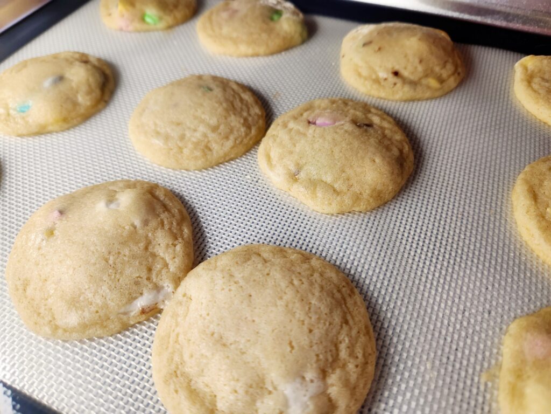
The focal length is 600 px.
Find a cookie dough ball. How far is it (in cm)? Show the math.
Position in the image: (98, 259)
Edge pixels: (14, 304), (186, 214)
Size in pixels = sqrt((186 - 14)^2 + (304 - 214)^2) = 194 px
Real size ≈ 7.2 cm
Distance from the camera = focal length * real size / size in pixels = 600 * 7.2 / 194 = 22.3 cm
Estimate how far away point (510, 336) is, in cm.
20.0
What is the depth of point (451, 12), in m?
0.29
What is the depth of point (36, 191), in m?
0.25
